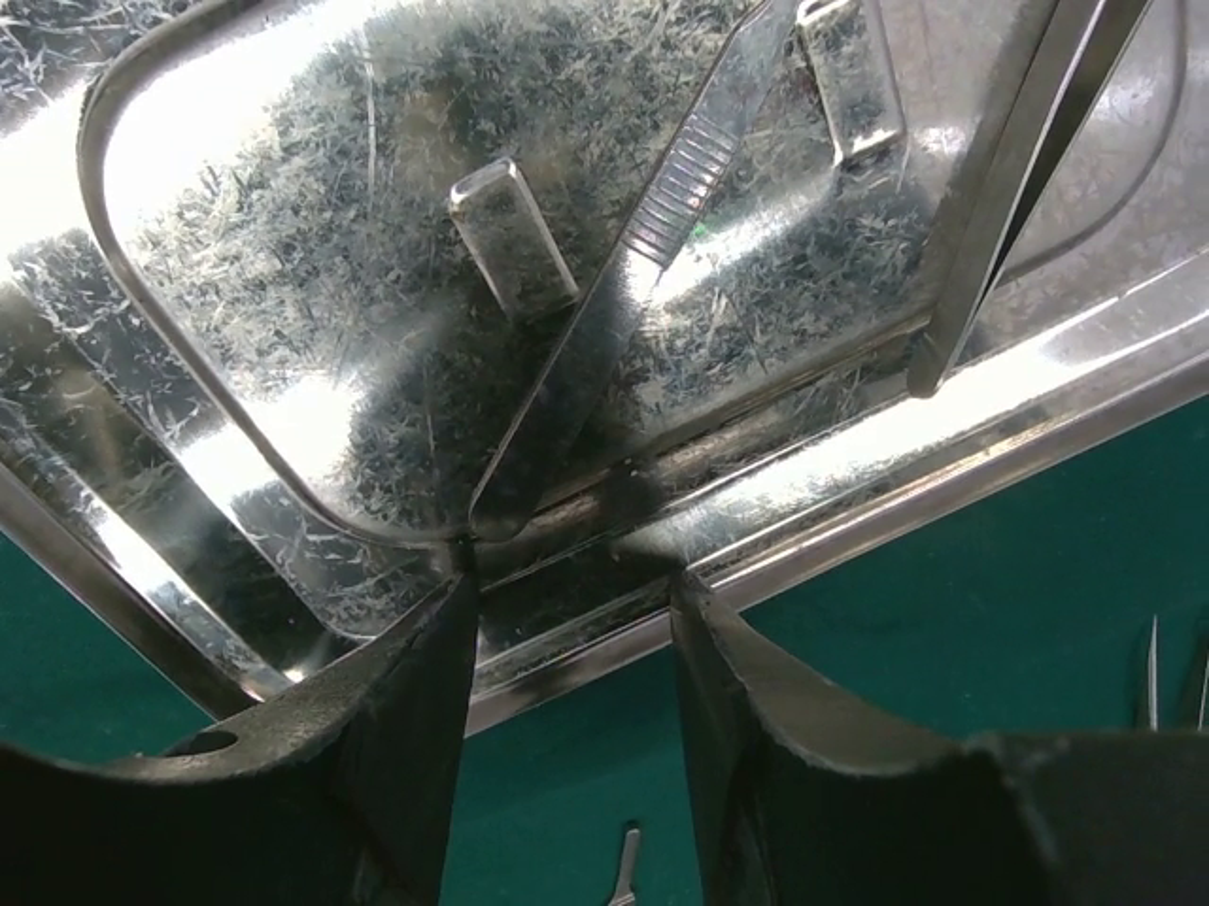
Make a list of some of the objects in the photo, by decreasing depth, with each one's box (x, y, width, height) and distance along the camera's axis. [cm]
1. silver metal tray: [0, 0, 1209, 725]; 12.3 cm
2. metal scalpel handle: [470, 0, 331, 540]; 11.8 cm
3. metal tweezers: [470, 0, 679, 540]; 11.7 cm

